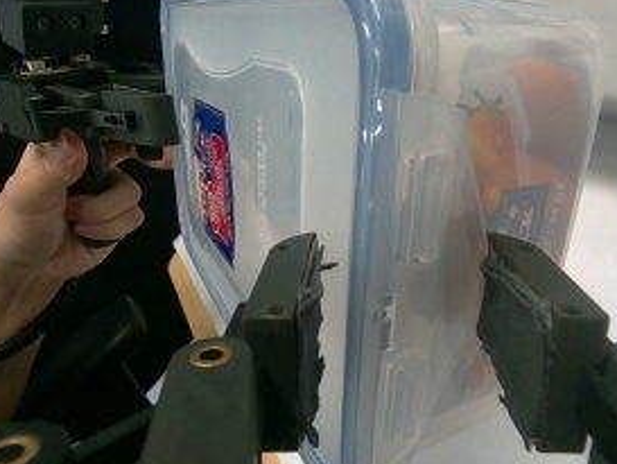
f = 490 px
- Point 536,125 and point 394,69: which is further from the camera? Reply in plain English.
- Probably point 536,125.
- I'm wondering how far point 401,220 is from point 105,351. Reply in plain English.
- Just about 43.0 cm.
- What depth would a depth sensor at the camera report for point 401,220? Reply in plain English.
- It's 8.9 cm away.
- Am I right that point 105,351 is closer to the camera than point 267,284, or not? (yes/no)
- no
